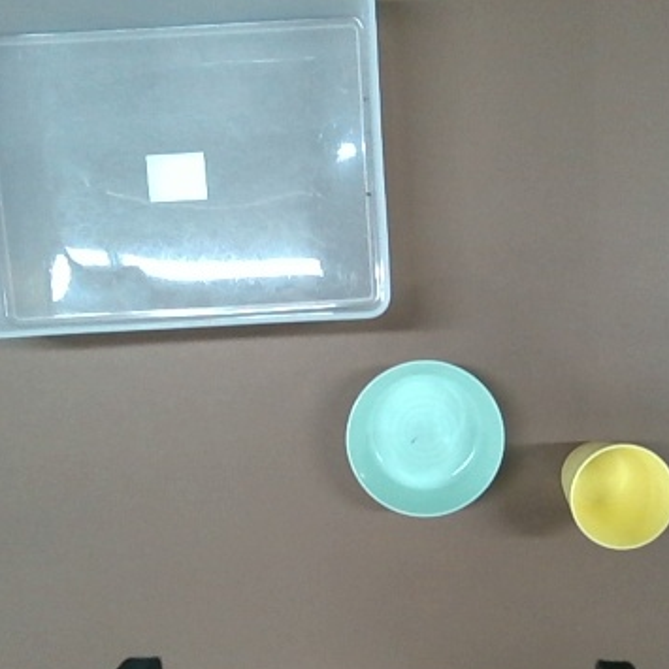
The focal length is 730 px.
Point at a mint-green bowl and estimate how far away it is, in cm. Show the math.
Location: (424, 424)
Edge pixels: (347, 439), (504, 439)
Size in pixels = 504 - 347 = 157 px
True size: about 12.3 cm
Depth = focal length * true size / size in pixels = 730 * 12.3 / 157 = 57.2 cm
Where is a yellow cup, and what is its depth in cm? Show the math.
Location: (620, 490)
Edge pixels: (619, 443), (619, 549)
Size in pixels = 549 - 443 = 106 px
True size: about 8.2 cm
Depth = focal length * true size / size in pixels = 730 * 8.2 / 106 = 56.5 cm
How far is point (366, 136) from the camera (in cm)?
56.0
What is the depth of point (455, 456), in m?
0.594
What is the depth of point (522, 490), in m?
0.603
